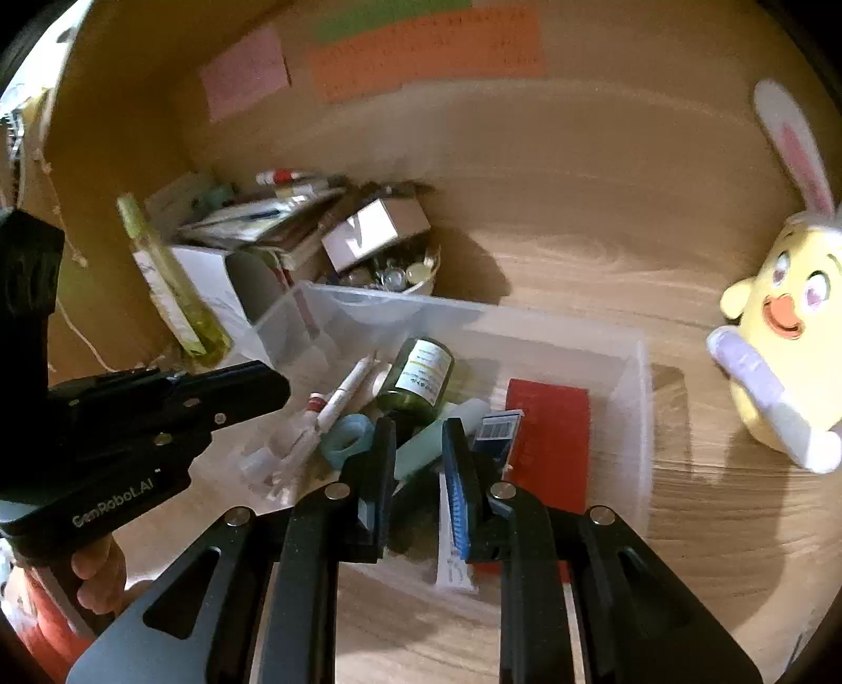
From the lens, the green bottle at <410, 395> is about 20 cm away.
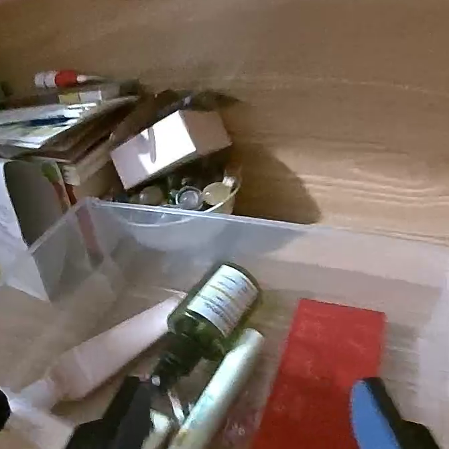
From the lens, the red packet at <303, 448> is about 18 cm away.
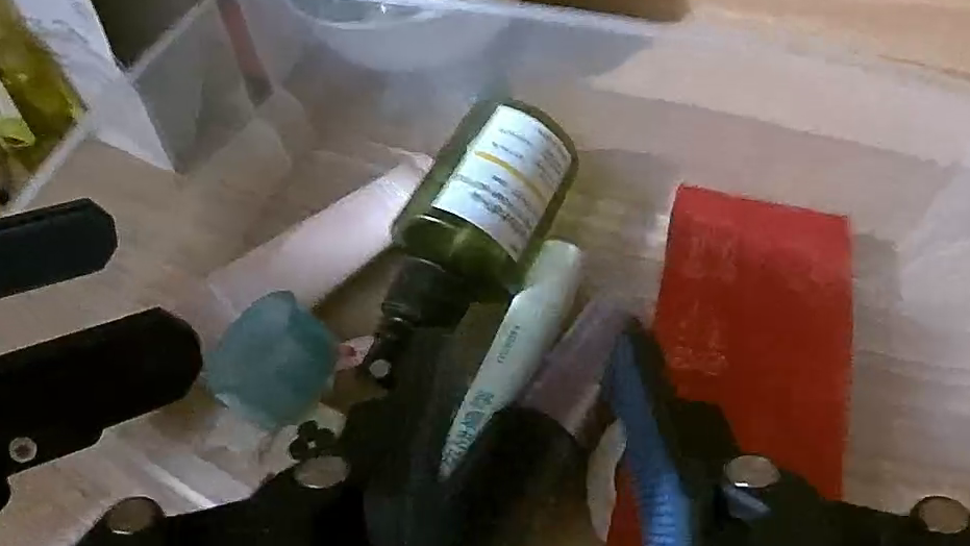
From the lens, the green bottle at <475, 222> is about 17 cm away.
